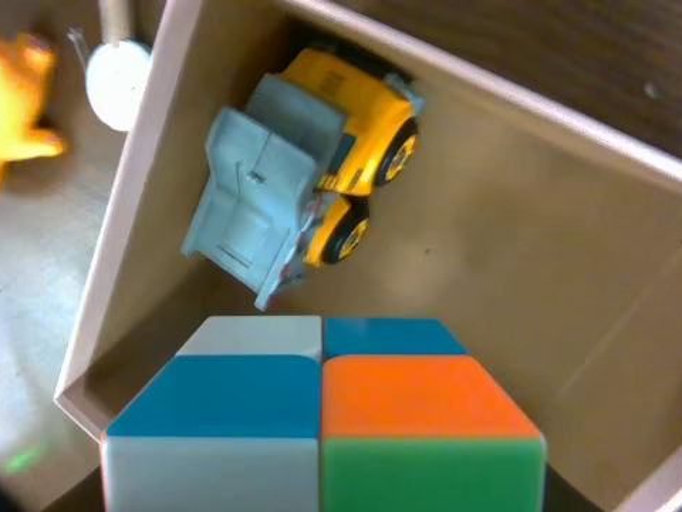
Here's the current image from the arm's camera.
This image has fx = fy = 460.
Query: what depth is the surface at (654, 131) at
Result: 0.189 meters
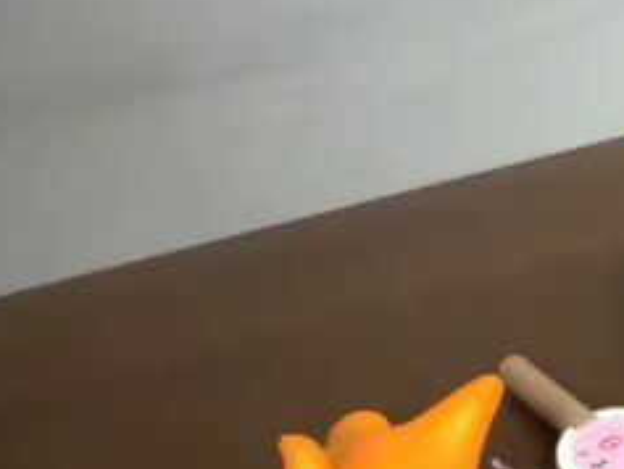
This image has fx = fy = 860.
Query: what depth is the surface at (53, 43) at
Result: 0.607 meters
